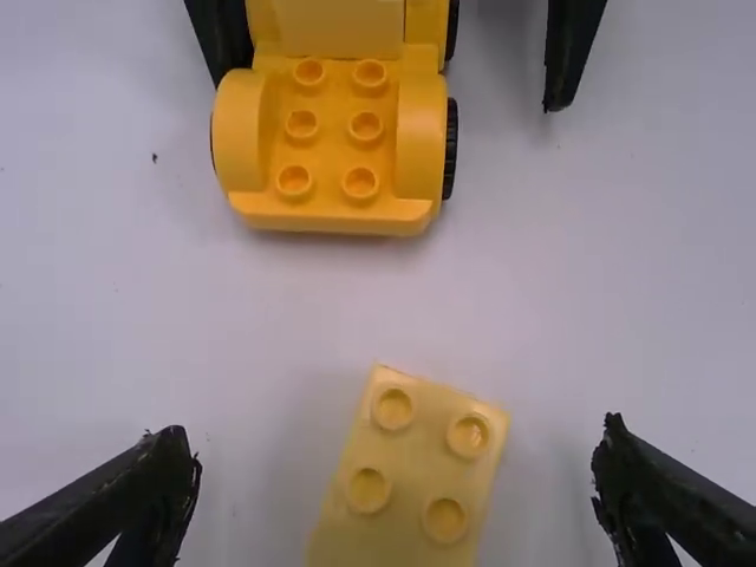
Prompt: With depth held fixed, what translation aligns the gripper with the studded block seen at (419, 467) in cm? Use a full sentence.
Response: Lining up the fingers on the studded block seen at (419, 467) means moving them 0.6 cm right and 0.2 cm down.

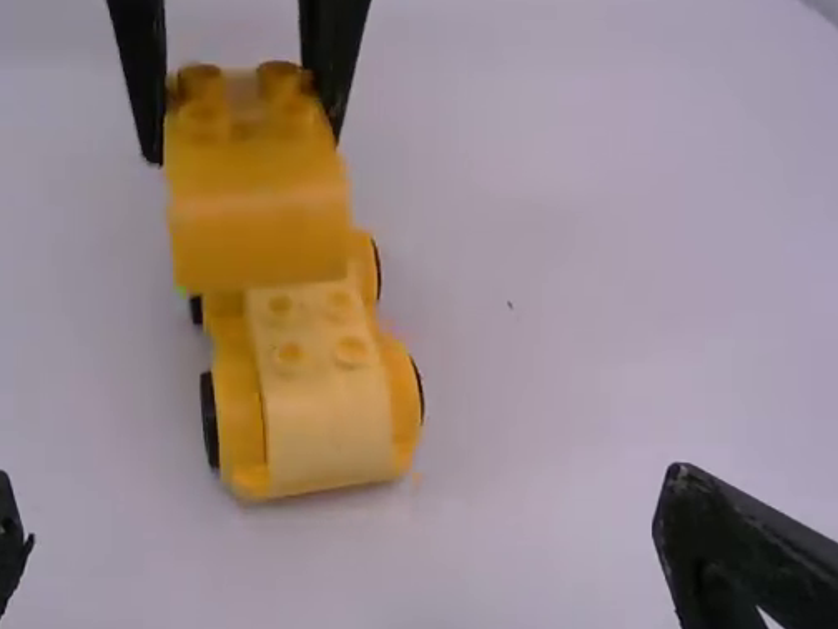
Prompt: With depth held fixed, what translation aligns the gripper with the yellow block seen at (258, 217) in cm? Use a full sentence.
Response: Lining up the fingers on the yellow block seen at (258, 217) means moving them 1.4 cm left and 3.1 cm up.

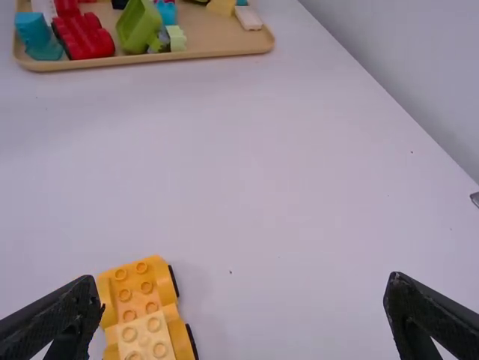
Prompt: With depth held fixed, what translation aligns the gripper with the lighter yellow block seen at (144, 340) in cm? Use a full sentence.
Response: Lining up the fingers on the lighter yellow block seen at (144, 340) means moving them 6.2 cm left and 9.7 cm down.

